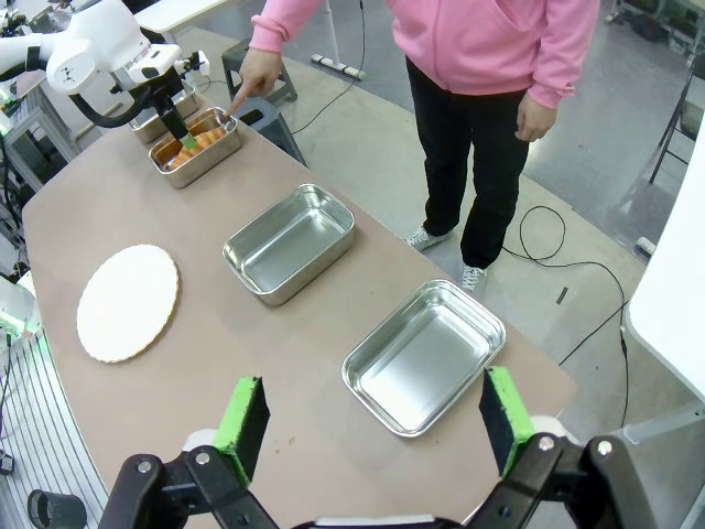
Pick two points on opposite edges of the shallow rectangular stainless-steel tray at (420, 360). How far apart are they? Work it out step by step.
True size ≈ 18.7 cm
Opposite edges: (370, 410), (477, 303)
Apparent size = √((477 − 370)² + (410 − 303)²) = 151 px
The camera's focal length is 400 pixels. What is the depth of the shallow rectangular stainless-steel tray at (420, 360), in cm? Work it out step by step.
Depth = focal length × true size ÷ apparent size = 400 × 18.7 ÷ 151 = 49.5 cm
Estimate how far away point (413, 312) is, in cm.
51.1
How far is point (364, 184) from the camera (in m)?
1.917
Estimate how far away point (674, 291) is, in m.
0.495
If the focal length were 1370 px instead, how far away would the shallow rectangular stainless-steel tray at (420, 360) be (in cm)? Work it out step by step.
Depth = focal length × true size ÷ apparent size = 1370 × 18.7 ÷ 151 = 169.7 cm
